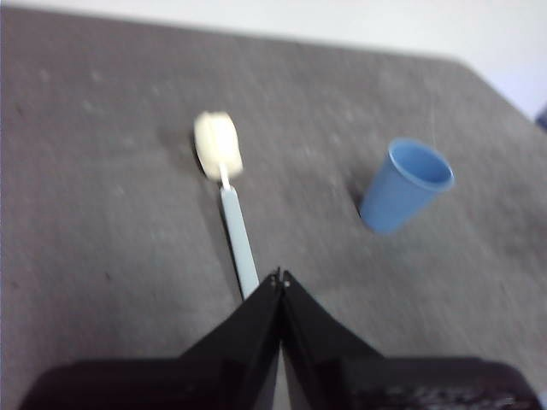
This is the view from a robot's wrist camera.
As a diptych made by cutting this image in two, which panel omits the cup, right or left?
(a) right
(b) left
(b)
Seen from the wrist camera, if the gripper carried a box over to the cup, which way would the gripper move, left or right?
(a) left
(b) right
(b)
